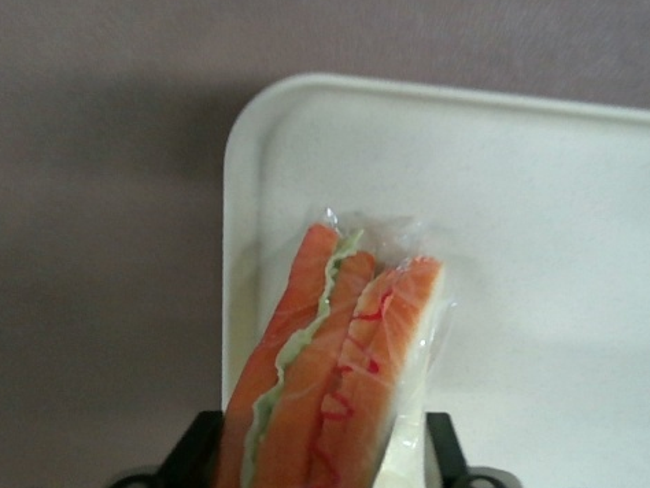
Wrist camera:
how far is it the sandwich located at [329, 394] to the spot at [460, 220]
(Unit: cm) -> 8.9cm
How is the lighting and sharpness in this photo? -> The lighting is rather dim and the image is a little soft and grainy.
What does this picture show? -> An orange, sandwich-like item in clear plastic wrap sits between two black gripper fingers, over a white tray on a brownish-grey surface.
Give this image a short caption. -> Wrapped sandwich-like item at the gripper
